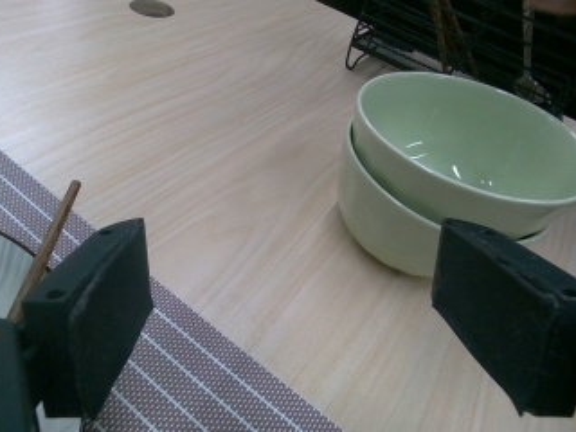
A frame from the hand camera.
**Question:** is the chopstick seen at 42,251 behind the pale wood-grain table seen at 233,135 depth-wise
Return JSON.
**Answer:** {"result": false}

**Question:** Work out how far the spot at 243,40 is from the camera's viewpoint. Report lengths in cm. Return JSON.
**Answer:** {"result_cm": 42.6}

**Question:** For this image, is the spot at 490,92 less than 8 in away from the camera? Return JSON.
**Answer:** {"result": false}

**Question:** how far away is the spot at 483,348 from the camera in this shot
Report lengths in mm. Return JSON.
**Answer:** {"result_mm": 82}

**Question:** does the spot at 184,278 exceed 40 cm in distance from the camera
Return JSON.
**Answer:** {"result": false}

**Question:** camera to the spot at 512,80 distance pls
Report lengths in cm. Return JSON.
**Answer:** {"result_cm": 41.7}

